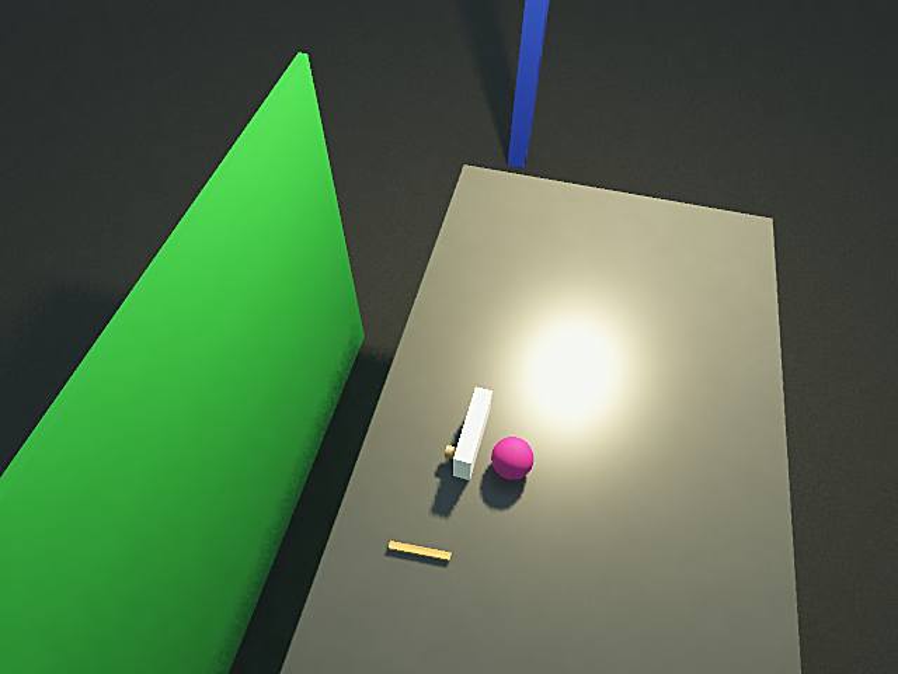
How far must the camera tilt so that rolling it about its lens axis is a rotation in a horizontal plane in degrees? 34
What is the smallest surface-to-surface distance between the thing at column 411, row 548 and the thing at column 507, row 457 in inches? 5.4
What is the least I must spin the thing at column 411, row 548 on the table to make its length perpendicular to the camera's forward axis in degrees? 11
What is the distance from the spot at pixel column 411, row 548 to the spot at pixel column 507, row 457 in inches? 7.7
